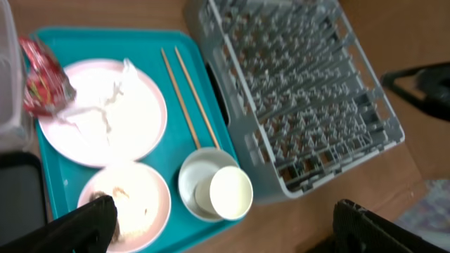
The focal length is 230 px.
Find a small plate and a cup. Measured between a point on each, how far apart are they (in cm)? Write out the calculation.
Small plate: pixel (208, 159), depth ≈ 42.5 cm
Cup: pixel (223, 192), depth ≈ 34.5 cm
Offset in the image plane ≈ 4.9 cm
Depth offset = 42.5 - 34.5 = 8.0 cm
Distance = √(offset in the image plane² + depth offset²) = √(4.9² + 8.0²) = 9.4 cm
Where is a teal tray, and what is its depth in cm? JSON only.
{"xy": [77, 44], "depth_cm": 39.6}
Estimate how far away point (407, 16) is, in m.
0.756
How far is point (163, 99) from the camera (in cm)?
41.5
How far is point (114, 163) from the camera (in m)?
0.347
